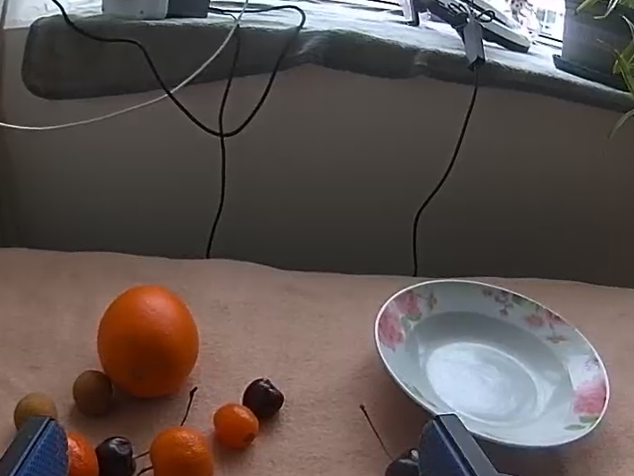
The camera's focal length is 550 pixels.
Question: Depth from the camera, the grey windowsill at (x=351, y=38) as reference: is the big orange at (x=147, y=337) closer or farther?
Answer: Closer

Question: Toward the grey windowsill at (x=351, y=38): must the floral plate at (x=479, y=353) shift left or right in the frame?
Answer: Left

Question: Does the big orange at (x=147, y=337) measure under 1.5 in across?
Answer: No

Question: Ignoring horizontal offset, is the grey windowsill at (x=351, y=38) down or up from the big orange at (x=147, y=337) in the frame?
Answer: Up

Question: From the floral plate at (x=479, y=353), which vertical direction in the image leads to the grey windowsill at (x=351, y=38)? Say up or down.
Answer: Up

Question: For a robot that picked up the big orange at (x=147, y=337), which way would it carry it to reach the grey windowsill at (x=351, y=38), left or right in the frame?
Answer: Right

